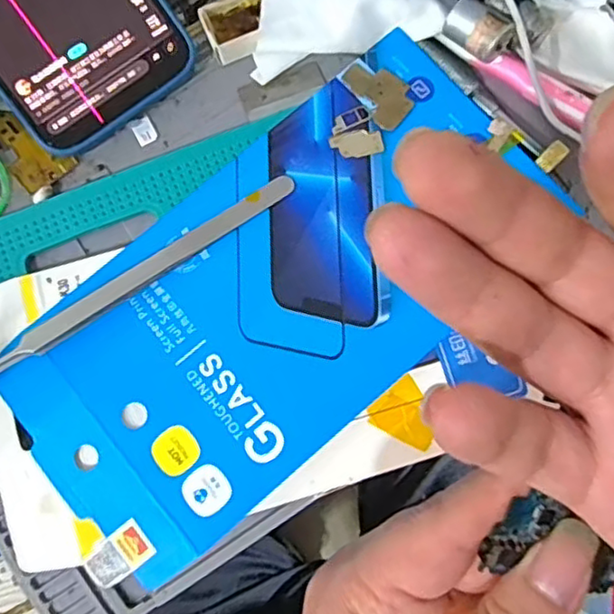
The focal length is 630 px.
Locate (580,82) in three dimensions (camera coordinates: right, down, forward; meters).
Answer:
(0.121, -0.099, 0.279)

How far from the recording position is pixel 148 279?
0.867 feet

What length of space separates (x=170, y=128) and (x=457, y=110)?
0.128m

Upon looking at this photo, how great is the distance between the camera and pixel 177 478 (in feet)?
0.816

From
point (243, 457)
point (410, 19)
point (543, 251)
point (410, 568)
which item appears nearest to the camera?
point (543, 251)

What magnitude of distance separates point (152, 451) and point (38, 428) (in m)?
0.049

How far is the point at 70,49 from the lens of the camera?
0.868ft

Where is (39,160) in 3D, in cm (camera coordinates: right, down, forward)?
(-11.9, -6.5, 27.5)

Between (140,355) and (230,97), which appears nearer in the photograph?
(140,355)

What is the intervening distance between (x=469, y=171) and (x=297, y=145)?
0.162 meters

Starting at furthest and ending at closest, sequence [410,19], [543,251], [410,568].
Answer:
[410,19] → [410,568] → [543,251]

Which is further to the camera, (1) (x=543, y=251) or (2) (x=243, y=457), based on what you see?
(2) (x=243, y=457)

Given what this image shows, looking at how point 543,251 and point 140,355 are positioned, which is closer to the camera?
point 543,251

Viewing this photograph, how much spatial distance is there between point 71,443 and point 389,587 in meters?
0.139

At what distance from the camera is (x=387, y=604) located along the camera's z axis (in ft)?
0.611

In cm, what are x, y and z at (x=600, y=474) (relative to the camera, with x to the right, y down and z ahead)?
(6.9, 3.9, 15.3)

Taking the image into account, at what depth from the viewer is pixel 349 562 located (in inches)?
7.68

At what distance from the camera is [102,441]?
0.830 feet

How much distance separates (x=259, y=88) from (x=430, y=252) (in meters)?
0.191

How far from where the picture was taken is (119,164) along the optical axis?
0.921 feet

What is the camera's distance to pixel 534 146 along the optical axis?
0.274 metres

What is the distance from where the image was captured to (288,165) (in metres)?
0.268

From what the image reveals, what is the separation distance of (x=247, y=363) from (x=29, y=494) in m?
0.102
